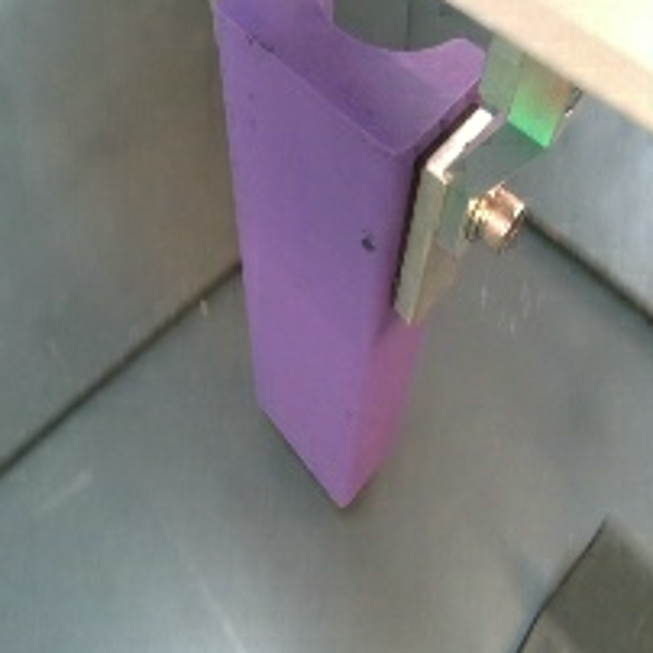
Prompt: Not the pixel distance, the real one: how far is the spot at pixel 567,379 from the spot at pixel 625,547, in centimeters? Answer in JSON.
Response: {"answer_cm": 8.8}

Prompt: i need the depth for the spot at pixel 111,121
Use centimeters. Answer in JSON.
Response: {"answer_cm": 25.6}

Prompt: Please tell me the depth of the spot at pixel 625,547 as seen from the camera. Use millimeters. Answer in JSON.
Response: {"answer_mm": 206}

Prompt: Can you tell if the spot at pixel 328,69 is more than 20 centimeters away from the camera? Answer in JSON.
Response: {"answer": false}

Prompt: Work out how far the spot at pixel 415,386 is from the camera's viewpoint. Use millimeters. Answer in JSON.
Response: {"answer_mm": 278}

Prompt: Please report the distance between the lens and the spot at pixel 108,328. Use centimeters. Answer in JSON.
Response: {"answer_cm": 26.2}

